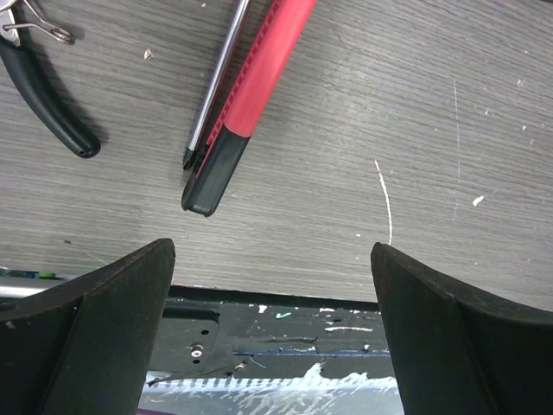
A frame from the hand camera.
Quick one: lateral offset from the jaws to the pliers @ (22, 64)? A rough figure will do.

11 centimeters left.

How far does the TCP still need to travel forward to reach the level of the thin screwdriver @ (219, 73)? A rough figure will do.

7 centimeters.

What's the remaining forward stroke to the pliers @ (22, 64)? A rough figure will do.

6 centimeters.

